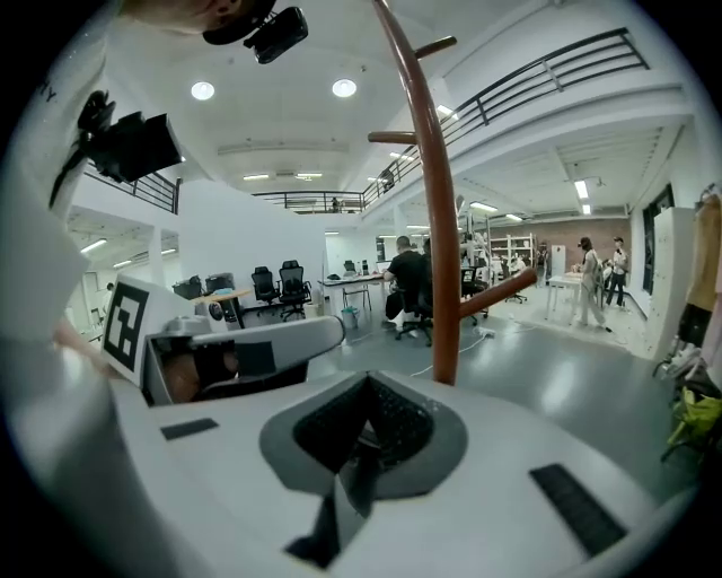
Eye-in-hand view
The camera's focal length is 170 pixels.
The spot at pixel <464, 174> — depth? Approximately 8.1 ft
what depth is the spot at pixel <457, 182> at Approximately 9.6 ft
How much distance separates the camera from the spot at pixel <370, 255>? Approximately 17.3 ft
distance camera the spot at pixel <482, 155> Approximately 6.2 ft
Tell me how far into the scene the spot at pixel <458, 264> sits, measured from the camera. Approximately 0.6 ft
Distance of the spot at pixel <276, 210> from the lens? Approximately 14.3 ft
